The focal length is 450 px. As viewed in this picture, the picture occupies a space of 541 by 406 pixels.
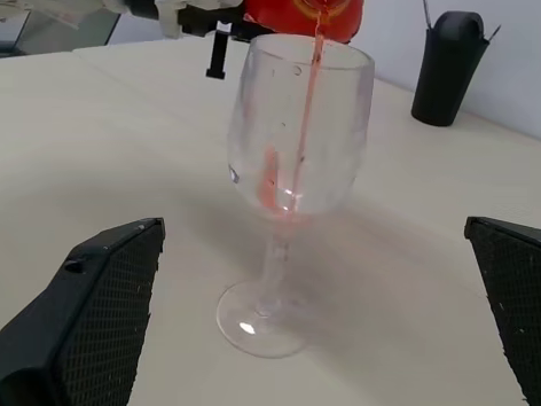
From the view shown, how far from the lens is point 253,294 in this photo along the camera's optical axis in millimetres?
318

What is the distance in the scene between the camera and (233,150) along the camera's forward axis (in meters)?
0.225

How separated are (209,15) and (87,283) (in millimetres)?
220

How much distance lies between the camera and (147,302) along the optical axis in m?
0.094

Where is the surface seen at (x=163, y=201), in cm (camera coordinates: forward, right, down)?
(39.6, -9.3, -0.2)

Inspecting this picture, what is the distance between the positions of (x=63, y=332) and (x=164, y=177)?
0.374 metres

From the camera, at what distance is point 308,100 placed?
19.3 cm

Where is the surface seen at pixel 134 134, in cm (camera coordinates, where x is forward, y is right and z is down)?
(49.3, -14.8, -7.5)

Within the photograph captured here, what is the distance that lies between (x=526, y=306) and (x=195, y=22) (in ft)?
0.766

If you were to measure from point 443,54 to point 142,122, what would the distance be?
377mm

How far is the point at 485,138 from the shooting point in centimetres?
60.5

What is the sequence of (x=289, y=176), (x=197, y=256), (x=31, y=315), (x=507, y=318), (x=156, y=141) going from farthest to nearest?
(x=156, y=141), (x=197, y=256), (x=289, y=176), (x=507, y=318), (x=31, y=315)

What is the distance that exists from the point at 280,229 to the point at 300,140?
68 mm

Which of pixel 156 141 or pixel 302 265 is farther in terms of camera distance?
pixel 156 141

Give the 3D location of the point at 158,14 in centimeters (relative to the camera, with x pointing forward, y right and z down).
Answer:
(26.2, -6.5, -11.1)

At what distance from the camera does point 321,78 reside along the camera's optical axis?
0.617 feet

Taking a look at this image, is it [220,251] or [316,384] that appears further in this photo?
[220,251]

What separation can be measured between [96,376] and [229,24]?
234 millimetres

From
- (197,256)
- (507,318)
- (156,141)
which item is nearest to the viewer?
(507,318)

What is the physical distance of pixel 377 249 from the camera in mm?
376

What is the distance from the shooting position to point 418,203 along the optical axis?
444 millimetres

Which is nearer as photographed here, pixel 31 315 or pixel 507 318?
pixel 31 315

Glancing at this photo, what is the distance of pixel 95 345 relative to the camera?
0.069 m
